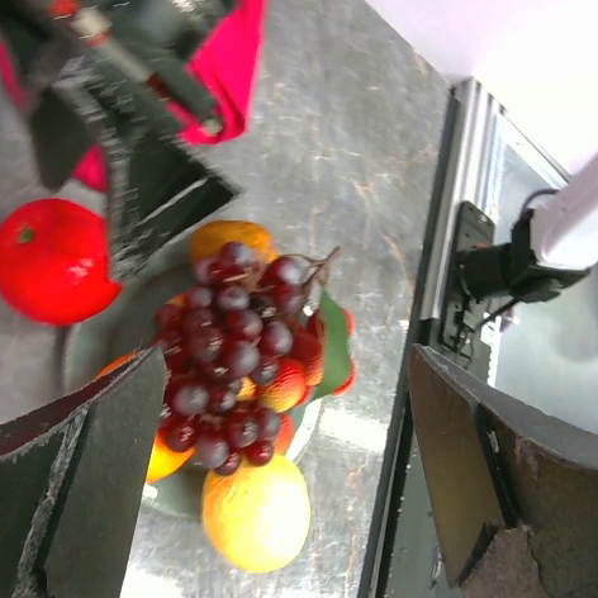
Input: To center the gripper on the lemon located at (256, 509), go left or right?
Output: left
Input: How far is the lemon located at (256, 509) in front of your fingers, counting only the gripper's forward direction, in millimetres?
Output: about 15 millimetres
Input: By how much, and which way, is the plate located at (119, 331) off to the side of the gripper, in millimetres?
Output: 120 millimetres to the left
Input: Please estimate how far the plate located at (119, 331) lies ahead of the gripper tips along its pointing axis. [millimetres]
Output: about 126 millimetres
